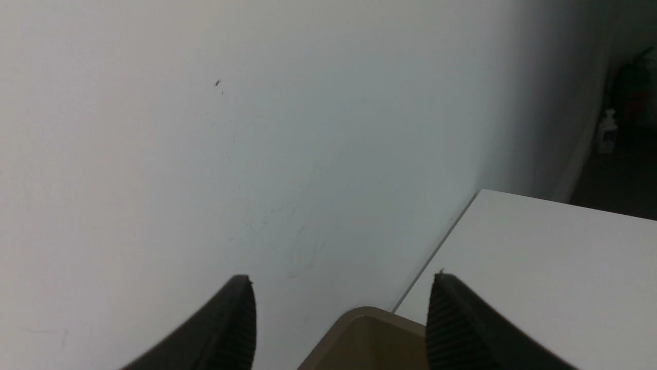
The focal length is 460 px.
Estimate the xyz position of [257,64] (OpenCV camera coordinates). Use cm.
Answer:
(-5.6, -9.8, 35.9)

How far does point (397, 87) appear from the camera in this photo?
543 mm

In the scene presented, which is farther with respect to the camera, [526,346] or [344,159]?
[344,159]

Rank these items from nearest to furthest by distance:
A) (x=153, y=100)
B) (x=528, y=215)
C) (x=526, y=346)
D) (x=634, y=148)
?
(x=526, y=346) → (x=153, y=100) → (x=528, y=215) → (x=634, y=148)

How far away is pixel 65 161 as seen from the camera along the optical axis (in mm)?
257

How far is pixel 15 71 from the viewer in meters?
0.228

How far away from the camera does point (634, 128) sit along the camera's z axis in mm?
2504

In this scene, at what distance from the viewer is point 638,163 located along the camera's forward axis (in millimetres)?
2335

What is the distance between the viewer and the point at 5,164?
0.764 feet

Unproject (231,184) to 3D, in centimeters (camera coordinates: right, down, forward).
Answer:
(-7.7, -0.5, 36.2)

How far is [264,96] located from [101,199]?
5.85 inches

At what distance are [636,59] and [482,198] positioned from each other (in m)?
2.001

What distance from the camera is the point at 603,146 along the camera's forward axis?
2447 millimetres

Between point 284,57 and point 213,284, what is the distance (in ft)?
0.630

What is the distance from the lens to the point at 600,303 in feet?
2.003

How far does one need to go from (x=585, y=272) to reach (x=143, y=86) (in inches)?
24.89

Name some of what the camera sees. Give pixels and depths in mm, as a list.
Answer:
- bin (354, 314): 540 mm

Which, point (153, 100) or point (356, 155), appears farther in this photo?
point (356, 155)
